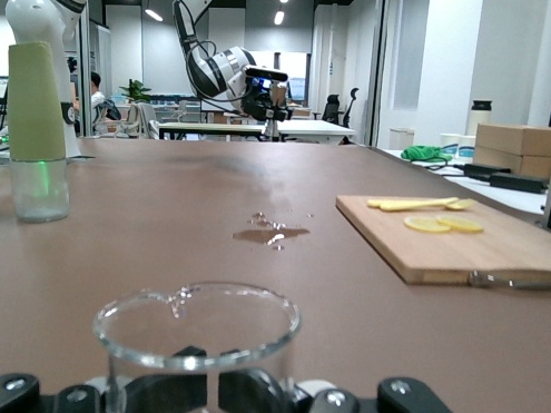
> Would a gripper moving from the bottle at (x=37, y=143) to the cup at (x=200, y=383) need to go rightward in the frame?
yes
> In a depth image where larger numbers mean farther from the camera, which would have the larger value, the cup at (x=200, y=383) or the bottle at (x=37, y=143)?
the bottle
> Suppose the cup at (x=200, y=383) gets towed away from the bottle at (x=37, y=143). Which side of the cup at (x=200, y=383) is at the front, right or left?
right
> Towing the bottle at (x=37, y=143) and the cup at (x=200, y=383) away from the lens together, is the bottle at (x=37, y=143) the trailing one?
no
